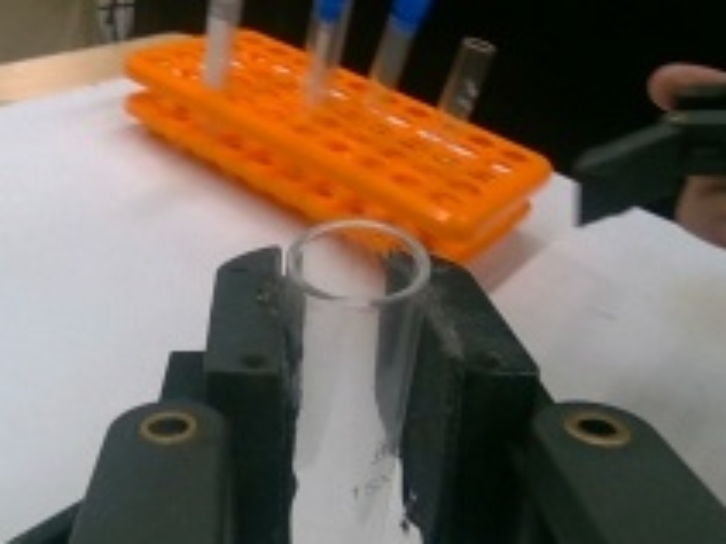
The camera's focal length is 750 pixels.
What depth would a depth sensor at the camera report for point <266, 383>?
7.9 cm
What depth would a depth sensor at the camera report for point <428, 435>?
8.7 cm
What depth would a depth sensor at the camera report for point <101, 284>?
33.7 cm
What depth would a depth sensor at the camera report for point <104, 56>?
62.3 cm
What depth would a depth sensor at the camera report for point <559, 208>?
52.3 cm
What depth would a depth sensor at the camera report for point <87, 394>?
27.8 cm
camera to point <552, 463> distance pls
7.1 cm
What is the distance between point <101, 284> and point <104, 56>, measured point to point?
35.8 cm
